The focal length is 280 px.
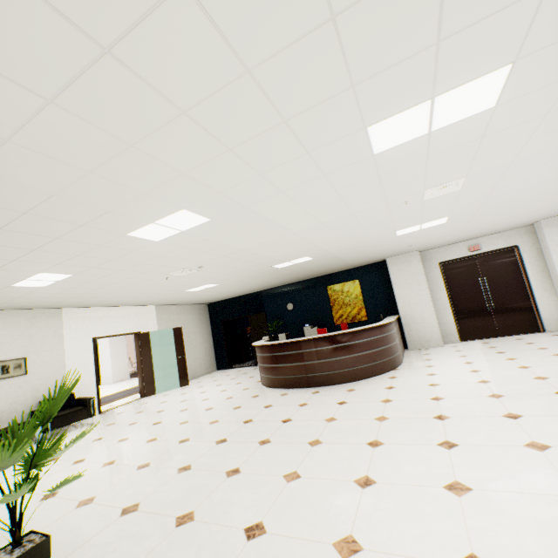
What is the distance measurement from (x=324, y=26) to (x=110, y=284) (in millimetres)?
6073

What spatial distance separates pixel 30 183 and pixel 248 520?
328 cm

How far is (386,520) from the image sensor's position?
2076 millimetres

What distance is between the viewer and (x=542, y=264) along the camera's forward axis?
7.80 metres

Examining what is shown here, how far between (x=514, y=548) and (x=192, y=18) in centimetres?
338

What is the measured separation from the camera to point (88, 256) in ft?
13.3

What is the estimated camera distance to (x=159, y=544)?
2.27 meters

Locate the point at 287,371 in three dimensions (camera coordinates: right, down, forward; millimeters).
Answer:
(198, 2220, 6672)

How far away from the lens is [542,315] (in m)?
7.74

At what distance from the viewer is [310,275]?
10.1 meters

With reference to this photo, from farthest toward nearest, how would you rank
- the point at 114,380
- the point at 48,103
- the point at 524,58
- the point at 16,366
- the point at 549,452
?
the point at 114,380
the point at 16,366
the point at 549,452
the point at 524,58
the point at 48,103

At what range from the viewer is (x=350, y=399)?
5016mm

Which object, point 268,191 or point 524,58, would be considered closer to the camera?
point 524,58

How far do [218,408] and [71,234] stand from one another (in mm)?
4503

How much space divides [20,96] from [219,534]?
3.26 m

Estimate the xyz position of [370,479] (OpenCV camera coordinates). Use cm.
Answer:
(86, 187, 261)

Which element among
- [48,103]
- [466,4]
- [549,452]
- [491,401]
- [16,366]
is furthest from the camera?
[16,366]

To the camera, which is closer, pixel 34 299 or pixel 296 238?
pixel 296 238

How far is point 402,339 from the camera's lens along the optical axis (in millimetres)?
9133

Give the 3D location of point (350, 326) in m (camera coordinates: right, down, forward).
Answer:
(2.54, 1.70, 9.99)

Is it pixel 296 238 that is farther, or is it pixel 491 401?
pixel 296 238

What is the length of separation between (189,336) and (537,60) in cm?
1158

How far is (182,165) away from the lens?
2.33 metres
